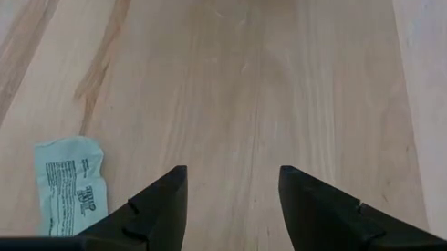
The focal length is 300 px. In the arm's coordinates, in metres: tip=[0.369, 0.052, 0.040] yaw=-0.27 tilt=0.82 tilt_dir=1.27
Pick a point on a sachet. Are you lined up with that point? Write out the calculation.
Sachet: at (71, 184)
Going straight down, the gripper lands at: (222, 202)
Offset right in the picture ≈ -0.076 m
Offset up in the picture ≈ 0.007 m
Picture right, in the arm's axes = (cos(yaw), sin(yaw)) = (cos(-0.27), sin(-0.27)) = (0.964, -0.267)
Picture up, in the arm's axes = (-sin(yaw), cos(yaw)) = (0.267, 0.964)
Move = offset right · picture right + offset up · picture up = -0.076 · (0.964, -0.267) + 0.007 · (0.267, 0.964) = (-0.071, 0.027) m
Goal = tip + move = (0.369, 0.052) + (-0.071, 0.027) = (0.298, 0.079) m
Length of the move = √((-0.071)² + 0.027²) = 0.076 m
Lined up (within 0.02 m)? 0.076 ≥ 0.02, so no
